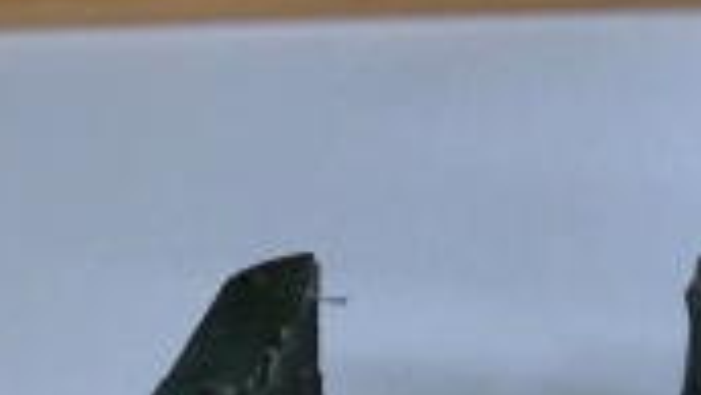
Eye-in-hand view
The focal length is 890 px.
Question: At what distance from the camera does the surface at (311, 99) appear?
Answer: From the lens, the surface at (311, 99) is about 22.4 centimetres away.

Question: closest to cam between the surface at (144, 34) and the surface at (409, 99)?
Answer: In this photo, of the surface at (144, 34) and the surface at (409, 99), the one closer to the camera is the surface at (409, 99).

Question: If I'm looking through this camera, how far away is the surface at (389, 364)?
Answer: From the look of it, the surface at (389, 364) is 16.1 centimetres from the camera.

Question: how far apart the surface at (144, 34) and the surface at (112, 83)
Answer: The surface at (144, 34) and the surface at (112, 83) sit about 2.1 centimetres from each other.

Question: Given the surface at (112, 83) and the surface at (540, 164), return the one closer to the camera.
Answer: Between the surface at (112, 83) and the surface at (540, 164), the one that comes first in depth is the surface at (540, 164).

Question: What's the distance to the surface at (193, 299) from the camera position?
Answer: The surface at (193, 299) sits 19.2 centimetres from the camera.

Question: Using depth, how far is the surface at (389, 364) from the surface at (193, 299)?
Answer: The 3D distance between the surface at (389, 364) and the surface at (193, 299) comes to 5.1 centimetres.

